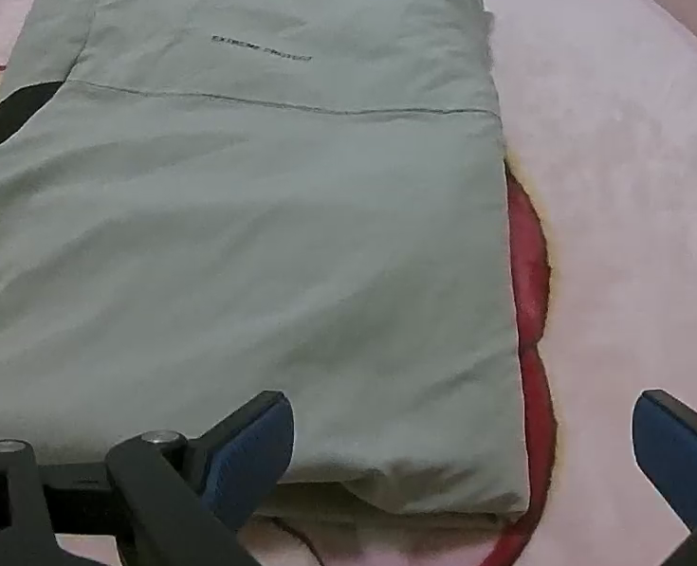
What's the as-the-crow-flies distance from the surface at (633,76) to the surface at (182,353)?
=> 38.4 cm
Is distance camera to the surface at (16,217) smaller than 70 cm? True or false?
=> True
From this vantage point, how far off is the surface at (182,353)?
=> 23.7 cm
